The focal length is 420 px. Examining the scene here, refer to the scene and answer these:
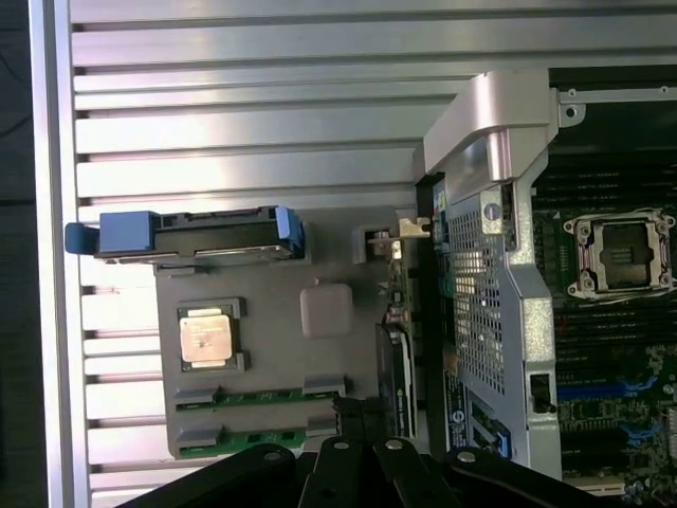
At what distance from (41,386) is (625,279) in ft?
4.607

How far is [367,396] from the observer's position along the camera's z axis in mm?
366

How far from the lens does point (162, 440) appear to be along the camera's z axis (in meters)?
0.369

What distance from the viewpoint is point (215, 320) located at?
1.158 ft

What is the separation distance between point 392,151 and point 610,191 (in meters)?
0.196

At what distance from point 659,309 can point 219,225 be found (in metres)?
0.381

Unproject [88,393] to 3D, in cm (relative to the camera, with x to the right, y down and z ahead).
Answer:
(-22.3, 12.0, 36.9)

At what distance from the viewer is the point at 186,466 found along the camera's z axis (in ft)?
1.215

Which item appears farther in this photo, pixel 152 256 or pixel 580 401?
pixel 580 401

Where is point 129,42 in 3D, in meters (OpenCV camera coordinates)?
(-0.191, -0.198, 0.378)

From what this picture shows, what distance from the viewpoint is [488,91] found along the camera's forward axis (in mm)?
216

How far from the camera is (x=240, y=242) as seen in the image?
0.726ft

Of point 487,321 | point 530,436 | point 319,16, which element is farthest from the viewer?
point 319,16

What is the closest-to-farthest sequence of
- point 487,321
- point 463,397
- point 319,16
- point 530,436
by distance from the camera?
point 530,436 → point 487,321 → point 463,397 → point 319,16

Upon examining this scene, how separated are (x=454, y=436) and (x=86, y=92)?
0.451 m

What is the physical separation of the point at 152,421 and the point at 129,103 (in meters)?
0.289

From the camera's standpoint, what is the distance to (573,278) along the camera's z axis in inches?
14.35

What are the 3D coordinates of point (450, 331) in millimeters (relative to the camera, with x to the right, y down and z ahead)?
(91, 59, 336)

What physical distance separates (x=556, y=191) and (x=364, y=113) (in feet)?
0.606

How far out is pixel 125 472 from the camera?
0.368 m

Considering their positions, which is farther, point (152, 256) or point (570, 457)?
point (570, 457)

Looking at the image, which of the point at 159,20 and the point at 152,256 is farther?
the point at 159,20

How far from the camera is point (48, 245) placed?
14.61 inches
